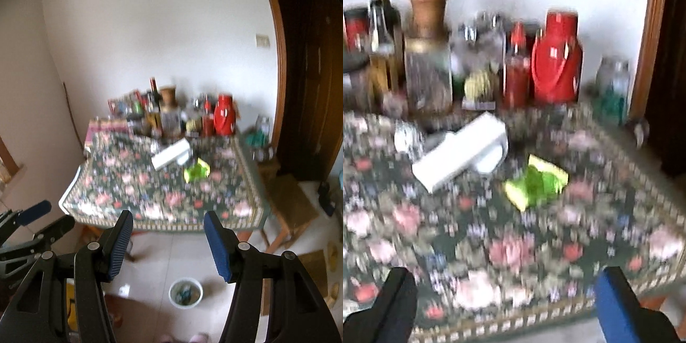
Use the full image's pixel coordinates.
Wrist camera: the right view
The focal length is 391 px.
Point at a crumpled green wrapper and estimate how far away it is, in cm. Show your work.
Location: (535, 183)
Endpoints: (522, 170), (551, 199)
Span in the image = √((551 − 522)² + (199 − 170)²) = 41 px
Actual span ≈ 5.9 cm
Depth = focal length × actual span / span in the image = 391 × 5.9 / 41 = 56.3 cm
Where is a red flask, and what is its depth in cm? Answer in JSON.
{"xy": [556, 62], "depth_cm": 74.5}
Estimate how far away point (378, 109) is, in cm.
73.8
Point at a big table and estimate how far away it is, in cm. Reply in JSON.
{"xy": [354, 226], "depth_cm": 51.1}
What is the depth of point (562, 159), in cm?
65.2
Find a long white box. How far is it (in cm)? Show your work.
Location: (460, 151)
Endpoints: (418, 180), (500, 120)
Span in the image = √((500 − 418)² + (180 − 120)²) = 102 px
Actual span ≈ 16.0 cm
Depth = focal length × actual span / span in the image = 391 × 16.0 / 102 = 61.3 cm
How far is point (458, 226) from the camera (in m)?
0.518
